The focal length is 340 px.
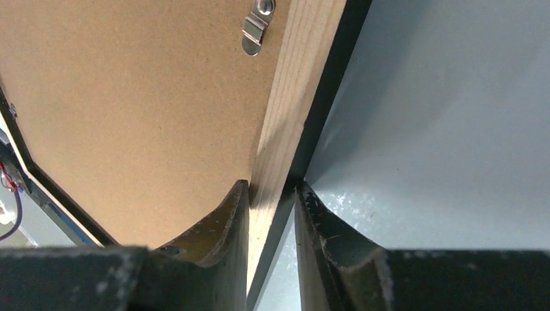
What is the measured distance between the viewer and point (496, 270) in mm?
33

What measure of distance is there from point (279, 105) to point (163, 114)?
0.085m

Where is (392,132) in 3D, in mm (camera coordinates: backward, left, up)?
(-114, -40, 8)

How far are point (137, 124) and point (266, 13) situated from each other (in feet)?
0.393

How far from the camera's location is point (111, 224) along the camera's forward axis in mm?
329

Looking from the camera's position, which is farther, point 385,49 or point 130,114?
point 130,114

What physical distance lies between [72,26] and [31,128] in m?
0.210

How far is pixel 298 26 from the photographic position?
0.096 m

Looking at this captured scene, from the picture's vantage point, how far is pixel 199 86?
0.147 meters

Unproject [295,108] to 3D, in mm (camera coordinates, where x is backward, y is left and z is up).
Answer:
(-109, -7, 15)

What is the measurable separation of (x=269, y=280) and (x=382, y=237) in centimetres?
9.4

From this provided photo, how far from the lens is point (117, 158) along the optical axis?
0.791ft

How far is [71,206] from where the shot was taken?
386 mm

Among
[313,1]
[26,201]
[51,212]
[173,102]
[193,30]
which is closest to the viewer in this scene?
[313,1]

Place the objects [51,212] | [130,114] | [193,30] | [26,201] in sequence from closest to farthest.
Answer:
[193,30], [130,114], [51,212], [26,201]

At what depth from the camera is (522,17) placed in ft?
0.258

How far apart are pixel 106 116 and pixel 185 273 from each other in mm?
205

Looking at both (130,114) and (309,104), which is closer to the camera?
(309,104)

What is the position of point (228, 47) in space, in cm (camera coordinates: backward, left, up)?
(-12.7, 1.8, 4.1)

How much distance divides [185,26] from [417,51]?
9.0 cm

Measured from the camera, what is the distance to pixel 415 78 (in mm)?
100

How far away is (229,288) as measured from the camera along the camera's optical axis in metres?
0.080
